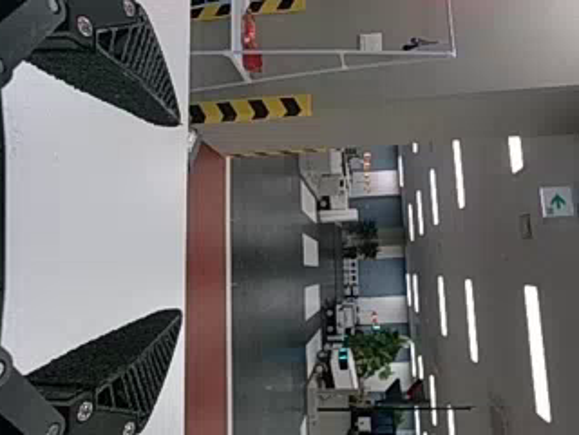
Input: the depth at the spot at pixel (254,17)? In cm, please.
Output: Roughly 236.6 cm from the viewpoint.
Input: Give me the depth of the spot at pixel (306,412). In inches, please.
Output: Maybe 243.2 in.
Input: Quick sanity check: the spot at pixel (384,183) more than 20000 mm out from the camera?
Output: No
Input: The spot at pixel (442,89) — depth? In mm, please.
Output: 2070 mm.
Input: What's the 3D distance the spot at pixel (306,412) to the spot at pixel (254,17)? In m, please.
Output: I'd say 5.734 m.
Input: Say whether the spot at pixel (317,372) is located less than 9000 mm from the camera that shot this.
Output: Yes
